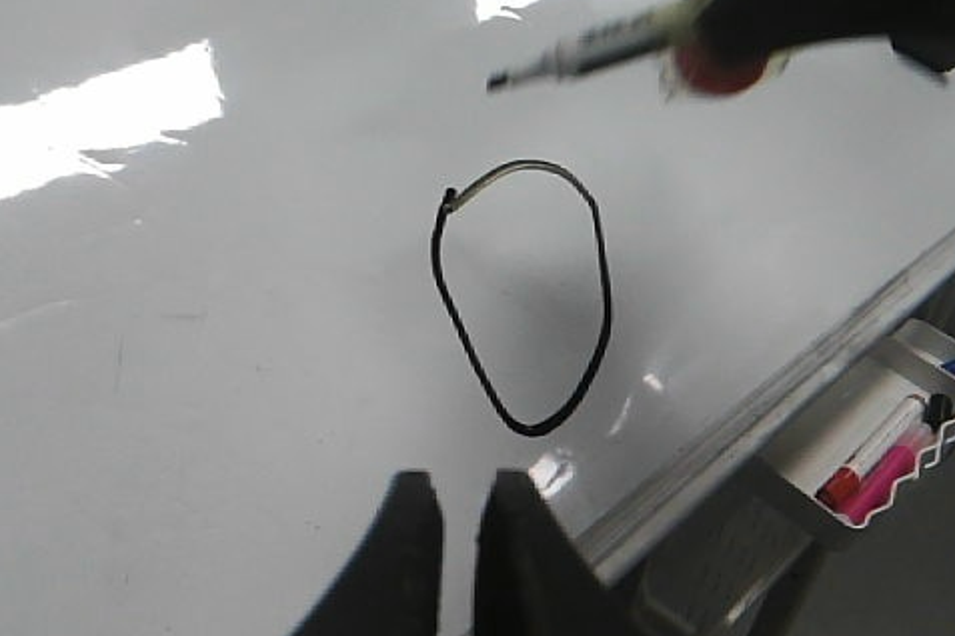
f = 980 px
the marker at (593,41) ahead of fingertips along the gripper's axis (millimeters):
217
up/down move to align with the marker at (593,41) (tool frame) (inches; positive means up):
1.1
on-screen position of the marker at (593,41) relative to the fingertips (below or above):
above
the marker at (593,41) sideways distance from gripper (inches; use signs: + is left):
-1.7
